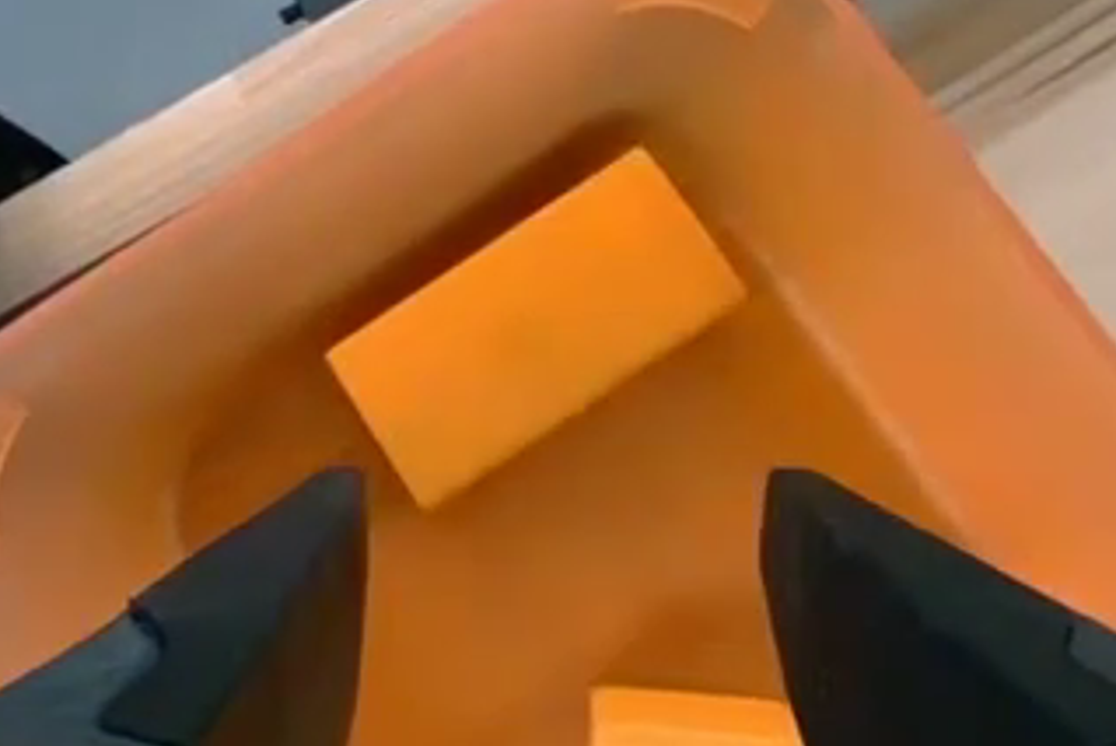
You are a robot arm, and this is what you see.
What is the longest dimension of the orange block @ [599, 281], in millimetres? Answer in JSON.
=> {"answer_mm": 60}
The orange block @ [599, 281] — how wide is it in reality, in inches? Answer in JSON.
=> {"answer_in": 1.1}
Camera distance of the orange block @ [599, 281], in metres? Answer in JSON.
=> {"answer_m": 0.176}
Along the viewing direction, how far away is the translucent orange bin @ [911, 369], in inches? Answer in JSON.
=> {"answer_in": 6.9}
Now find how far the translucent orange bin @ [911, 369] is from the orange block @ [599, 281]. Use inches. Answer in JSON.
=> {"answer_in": 2.0}
